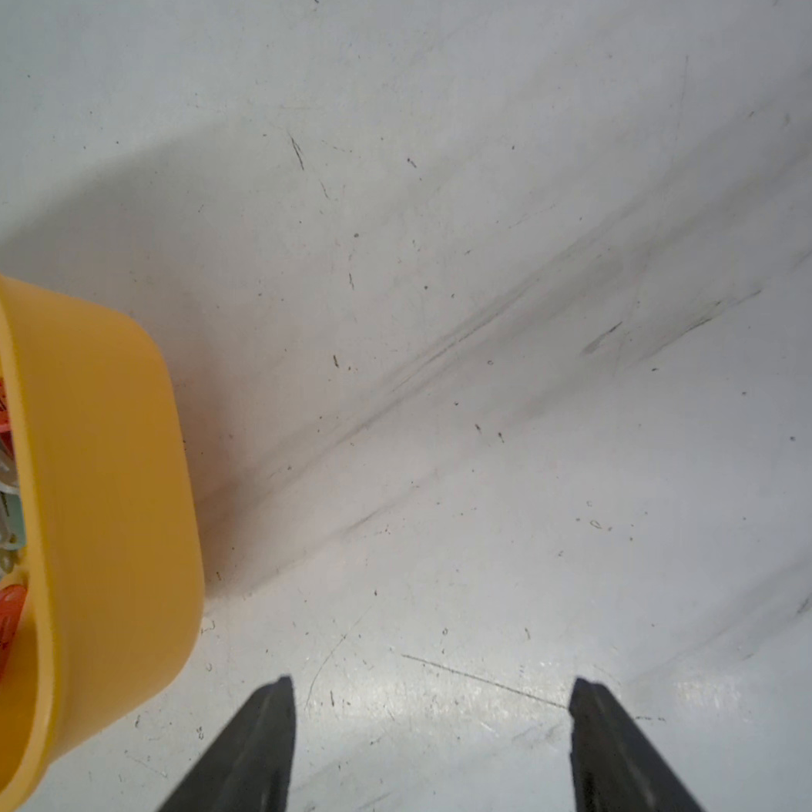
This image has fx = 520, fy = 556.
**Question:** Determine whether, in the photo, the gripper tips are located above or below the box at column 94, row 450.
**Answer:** below

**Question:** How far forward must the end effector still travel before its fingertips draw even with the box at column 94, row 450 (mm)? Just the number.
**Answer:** 78

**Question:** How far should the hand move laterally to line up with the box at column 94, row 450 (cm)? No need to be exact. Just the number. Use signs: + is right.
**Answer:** -11

